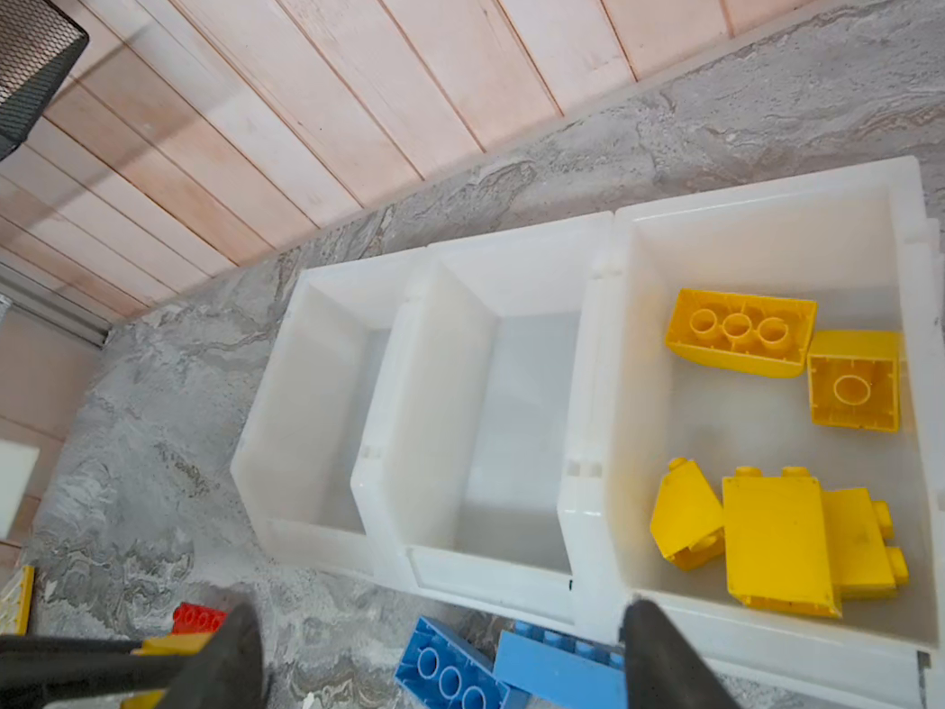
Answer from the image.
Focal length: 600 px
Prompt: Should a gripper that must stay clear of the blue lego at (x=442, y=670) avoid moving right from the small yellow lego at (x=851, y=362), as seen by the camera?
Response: no

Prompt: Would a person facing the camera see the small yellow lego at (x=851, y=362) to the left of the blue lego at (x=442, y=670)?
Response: yes

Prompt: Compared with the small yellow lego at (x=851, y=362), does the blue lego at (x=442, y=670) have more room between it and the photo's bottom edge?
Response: no

